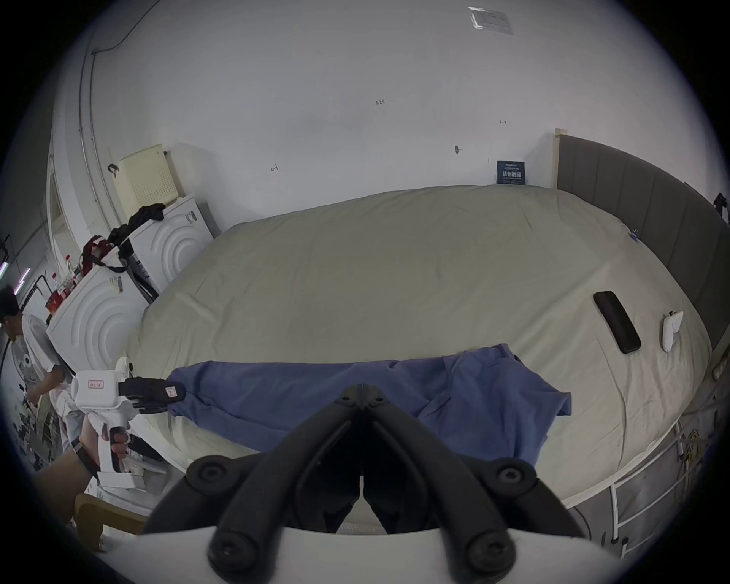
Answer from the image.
Of the surface at column 498, row 309 and the surface at column 243, row 298, the shallower in depth is the surface at column 498, row 309.
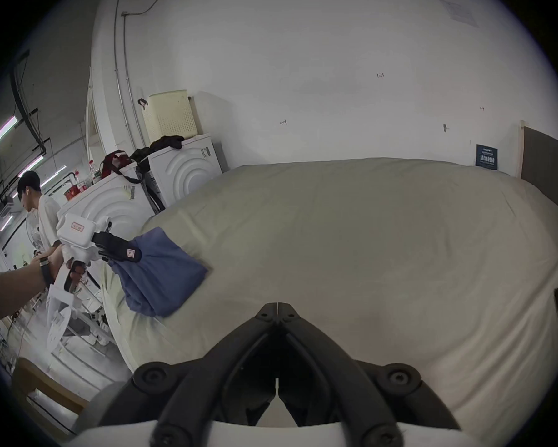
Of the surface at column 348, row 322 and the surface at column 373, row 106, the shallower in depth is the surface at column 348, row 322.
